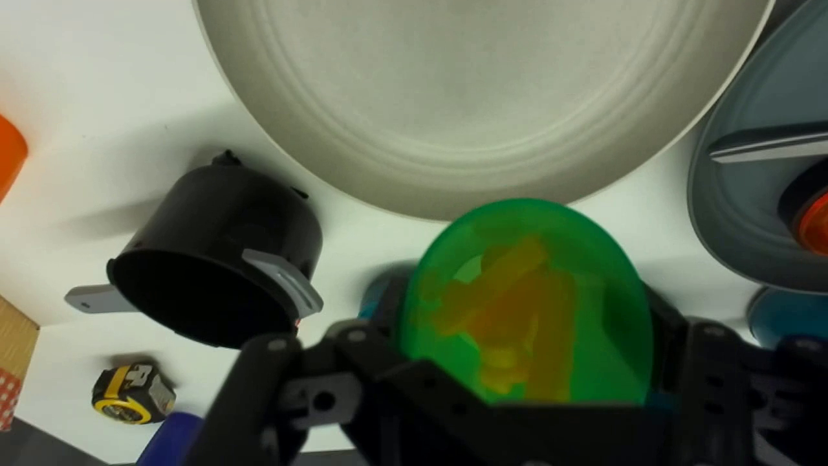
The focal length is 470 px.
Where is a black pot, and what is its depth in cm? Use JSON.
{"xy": [228, 219], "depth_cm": 26.6}
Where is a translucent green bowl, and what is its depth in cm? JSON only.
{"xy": [610, 334], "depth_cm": 15.2}
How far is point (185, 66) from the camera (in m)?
0.28
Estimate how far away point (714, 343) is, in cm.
11.3
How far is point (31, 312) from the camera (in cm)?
45.6
